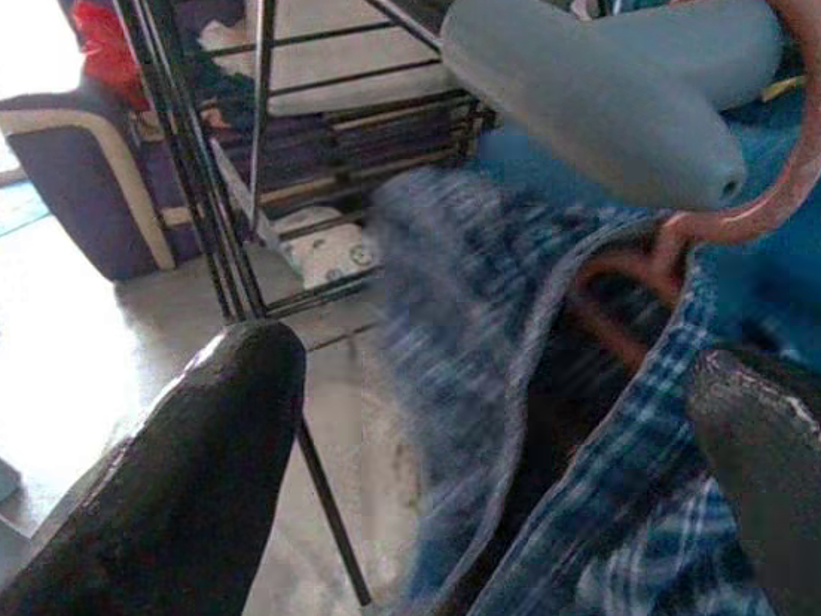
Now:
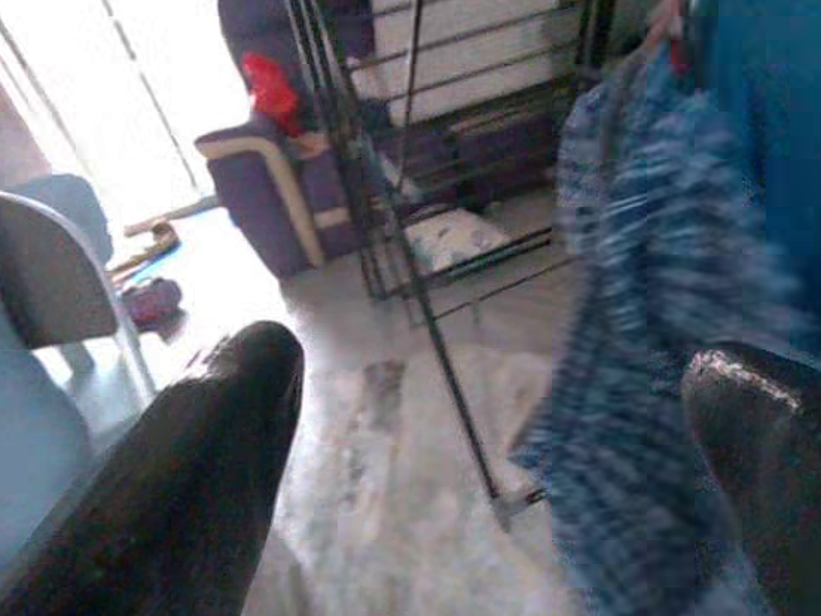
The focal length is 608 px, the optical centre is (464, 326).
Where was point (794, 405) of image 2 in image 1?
on the gripper
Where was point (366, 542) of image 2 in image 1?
out of view
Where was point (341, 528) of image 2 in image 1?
out of view
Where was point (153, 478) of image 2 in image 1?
on the gripper
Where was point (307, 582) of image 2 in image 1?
out of view
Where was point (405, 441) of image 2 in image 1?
hidden
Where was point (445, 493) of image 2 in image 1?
[304, 583]
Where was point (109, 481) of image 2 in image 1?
on the gripper
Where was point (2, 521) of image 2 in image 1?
out of view
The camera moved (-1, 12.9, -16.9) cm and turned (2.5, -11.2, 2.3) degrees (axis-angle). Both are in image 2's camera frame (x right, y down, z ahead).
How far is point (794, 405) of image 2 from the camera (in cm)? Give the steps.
Match in image 1: it moves with the camera, so can't triangulate
Depth by eye ~ 7.6 cm
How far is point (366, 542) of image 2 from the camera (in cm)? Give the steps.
Match in image 1: out of view, so can't triangulate
Depth by eye ~ 101.0 cm
